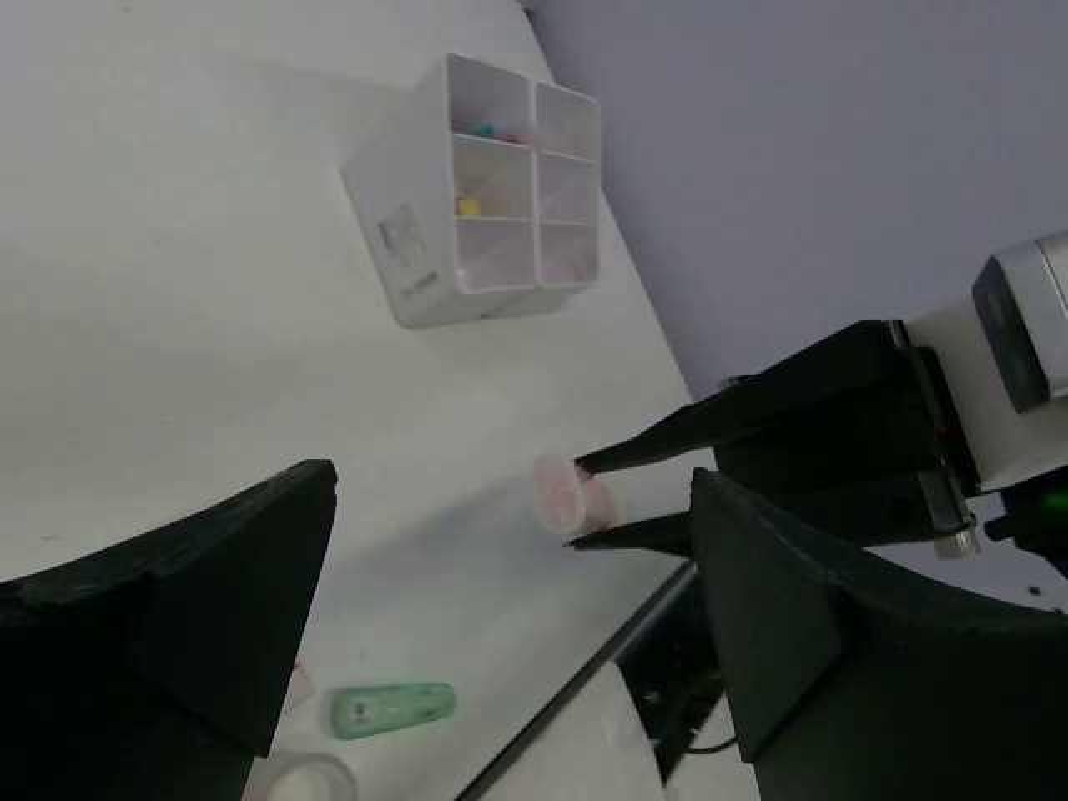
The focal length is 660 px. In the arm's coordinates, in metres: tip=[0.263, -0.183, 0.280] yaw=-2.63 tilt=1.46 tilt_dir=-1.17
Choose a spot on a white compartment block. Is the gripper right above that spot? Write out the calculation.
White compartment block: pixel (419, 234)
Spot straight below the gripper: (128, 636)
Offset right in the image ≈ 0.090 m
Offset up in the image ≈ 0.282 m
Image right, in the arm's axes = (cos(yaw), sin(yaw)) = (cos(-2.63), sin(-2.63)) = (-0.872, -0.490)
Image up, in the arm's axes = (-sin(yaw), cos(yaw)) = (0.490, -0.872)
Move = offset right · image right + offset up · image up = 0.090 · (-0.872, -0.490) + 0.282 · (0.490, -0.872) = (0.060, -0.290) m
Goal = tip + move = (0.263, -0.183) + (0.060, -0.290) = (0.323, -0.473) m
Length of the move = √(0.060² + (-0.290)²) = 0.296 m
Lined up (within 0.02 m)? 0.296 ≥ 0.02, so no
